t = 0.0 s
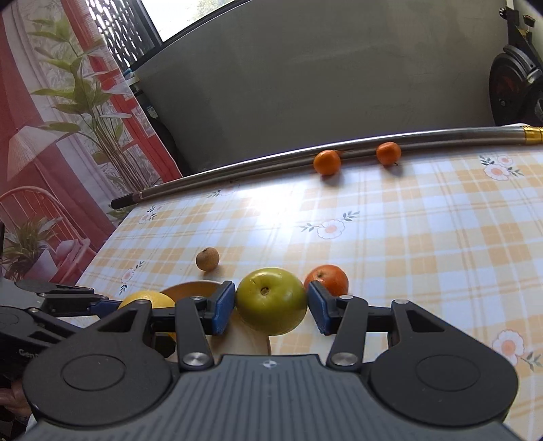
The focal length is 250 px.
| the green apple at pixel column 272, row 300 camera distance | 12.7 centimetres |
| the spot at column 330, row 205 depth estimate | 29.7 centimetres |
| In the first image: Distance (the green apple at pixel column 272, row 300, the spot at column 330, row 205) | 19.5 centimetres |
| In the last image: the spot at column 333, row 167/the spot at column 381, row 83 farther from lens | the spot at column 381, row 83 |
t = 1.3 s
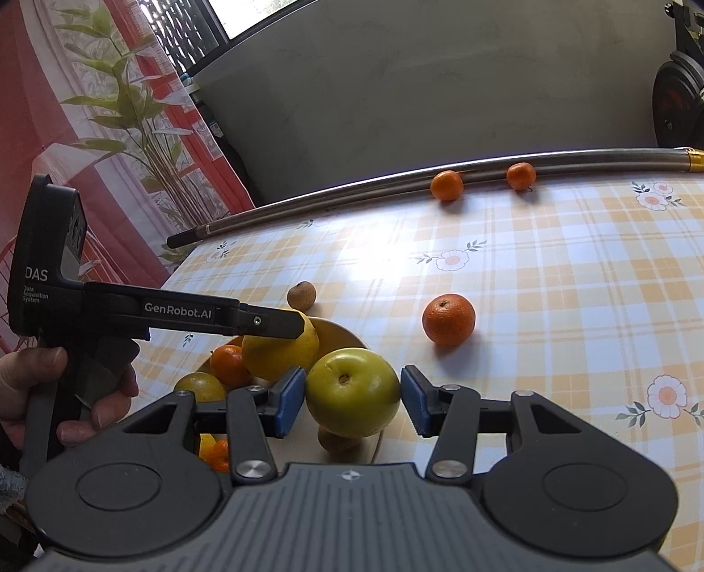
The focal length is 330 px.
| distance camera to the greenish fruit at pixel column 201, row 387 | 22.9 centimetres |
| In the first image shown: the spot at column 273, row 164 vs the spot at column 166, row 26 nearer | the spot at column 273, row 164 |
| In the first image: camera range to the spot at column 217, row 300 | 10.7 centimetres |
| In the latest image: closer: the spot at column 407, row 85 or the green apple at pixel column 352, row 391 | the green apple at pixel column 352, row 391 |
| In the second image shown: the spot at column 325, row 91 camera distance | 124.7 centimetres |
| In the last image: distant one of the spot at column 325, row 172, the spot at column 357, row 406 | the spot at column 325, row 172 |
